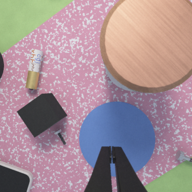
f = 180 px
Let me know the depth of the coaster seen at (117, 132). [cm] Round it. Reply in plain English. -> The coaster seen at (117, 132) has a depth from the camera of 24 centimetres.
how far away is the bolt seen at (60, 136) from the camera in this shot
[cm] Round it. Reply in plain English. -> The camera sees the bolt seen at (60, 136) at a depth of 24 centimetres.
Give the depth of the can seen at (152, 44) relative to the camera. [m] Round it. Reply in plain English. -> The estimated depth of the can seen at (152, 44) from the camera is 0.13 metres.
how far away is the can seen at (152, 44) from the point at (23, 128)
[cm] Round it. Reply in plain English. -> The distance from the point at (23, 128) to the can seen at (152, 44) is 20 centimetres.
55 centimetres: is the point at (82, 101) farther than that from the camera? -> no
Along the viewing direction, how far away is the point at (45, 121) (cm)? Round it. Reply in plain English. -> The point at (45, 121) lies at roughly 21 centimetres from the camera.
